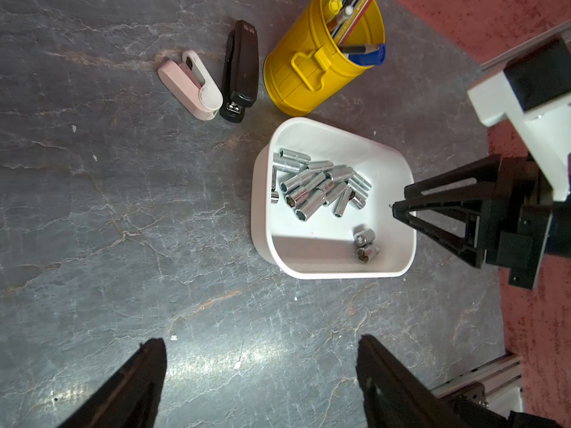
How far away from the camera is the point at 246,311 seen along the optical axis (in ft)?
0.923

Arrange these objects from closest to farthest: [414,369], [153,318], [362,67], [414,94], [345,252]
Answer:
1. [153,318]
2. [362,67]
3. [345,252]
4. [414,369]
5. [414,94]

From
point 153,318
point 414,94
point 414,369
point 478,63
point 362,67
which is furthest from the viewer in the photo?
point 478,63

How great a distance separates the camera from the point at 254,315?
28.7 cm

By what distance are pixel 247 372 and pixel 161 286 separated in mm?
137

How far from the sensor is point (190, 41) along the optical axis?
27.1cm

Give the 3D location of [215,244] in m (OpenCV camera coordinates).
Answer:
(-0.081, 0.032, 0.267)

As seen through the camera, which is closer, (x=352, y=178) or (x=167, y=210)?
(x=167, y=210)

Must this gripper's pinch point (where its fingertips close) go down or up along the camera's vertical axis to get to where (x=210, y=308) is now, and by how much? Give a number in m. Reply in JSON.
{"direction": "down", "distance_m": 0.048}

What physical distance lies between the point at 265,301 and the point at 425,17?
69.0cm

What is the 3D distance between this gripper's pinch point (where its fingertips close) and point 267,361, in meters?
0.228

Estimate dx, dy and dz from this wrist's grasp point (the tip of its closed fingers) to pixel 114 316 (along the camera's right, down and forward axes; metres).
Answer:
(-0.150, 0.040, 0.113)

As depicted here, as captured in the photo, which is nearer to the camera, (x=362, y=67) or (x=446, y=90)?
(x=362, y=67)

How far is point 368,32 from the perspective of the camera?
0.964 feet

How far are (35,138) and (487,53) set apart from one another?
1.014 metres

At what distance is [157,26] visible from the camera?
251mm

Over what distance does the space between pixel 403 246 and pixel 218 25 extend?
0.377 m

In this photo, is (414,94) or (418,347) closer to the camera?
(418,347)

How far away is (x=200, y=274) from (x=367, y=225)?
0.273 m

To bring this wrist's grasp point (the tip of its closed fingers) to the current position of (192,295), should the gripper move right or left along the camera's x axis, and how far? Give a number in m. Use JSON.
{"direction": "left", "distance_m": 0.090}

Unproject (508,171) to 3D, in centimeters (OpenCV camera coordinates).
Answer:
(18.4, -3.4, 22.1)

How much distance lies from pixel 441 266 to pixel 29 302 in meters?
0.627

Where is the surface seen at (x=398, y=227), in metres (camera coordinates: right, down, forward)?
(0.171, 0.020, 0.392)

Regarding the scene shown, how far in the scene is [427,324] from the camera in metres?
0.477

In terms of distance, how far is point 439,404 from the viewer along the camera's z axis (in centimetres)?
6.7

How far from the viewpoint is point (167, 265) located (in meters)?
0.238

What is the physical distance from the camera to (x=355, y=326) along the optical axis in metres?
0.376
